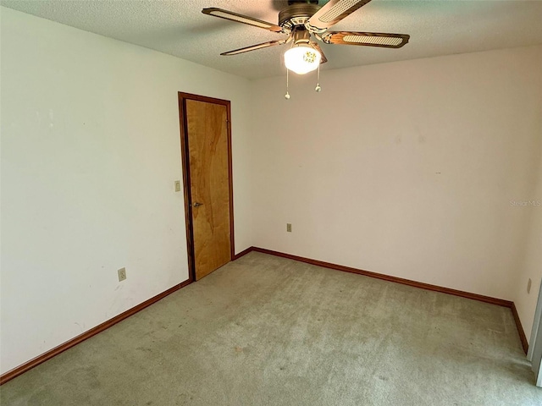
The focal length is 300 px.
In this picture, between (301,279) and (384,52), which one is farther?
(301,279)

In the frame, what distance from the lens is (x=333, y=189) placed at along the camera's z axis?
3.47m

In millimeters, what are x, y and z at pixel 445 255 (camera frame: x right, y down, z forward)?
(1749, 521, 2982)

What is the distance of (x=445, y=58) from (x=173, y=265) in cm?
326

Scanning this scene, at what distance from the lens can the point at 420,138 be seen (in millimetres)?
2914

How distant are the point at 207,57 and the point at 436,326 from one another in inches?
123

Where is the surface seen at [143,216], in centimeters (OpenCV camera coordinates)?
(-116, 13, 271)

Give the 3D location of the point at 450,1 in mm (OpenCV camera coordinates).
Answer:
(972, -1096, 1617)

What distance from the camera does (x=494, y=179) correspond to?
2.67 metres

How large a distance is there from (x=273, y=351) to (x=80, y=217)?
175cm

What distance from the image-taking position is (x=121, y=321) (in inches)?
101

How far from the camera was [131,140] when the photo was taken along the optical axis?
99.9 inches

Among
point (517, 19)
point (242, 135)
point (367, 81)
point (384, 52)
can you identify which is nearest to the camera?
point (517, 19)

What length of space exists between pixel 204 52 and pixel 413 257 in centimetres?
288

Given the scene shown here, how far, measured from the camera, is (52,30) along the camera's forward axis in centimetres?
196

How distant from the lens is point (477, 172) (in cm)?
273

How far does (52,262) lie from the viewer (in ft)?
6.92

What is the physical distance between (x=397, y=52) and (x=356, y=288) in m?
2.29

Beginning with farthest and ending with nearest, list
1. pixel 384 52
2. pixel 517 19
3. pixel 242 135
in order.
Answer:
1. pixel 242 135
2. pixel 384 52
3. pixel 517 19

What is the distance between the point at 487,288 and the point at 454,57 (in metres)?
2.17

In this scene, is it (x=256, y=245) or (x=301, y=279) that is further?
(x=256, y=245)

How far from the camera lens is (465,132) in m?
2.72

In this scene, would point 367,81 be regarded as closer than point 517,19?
No
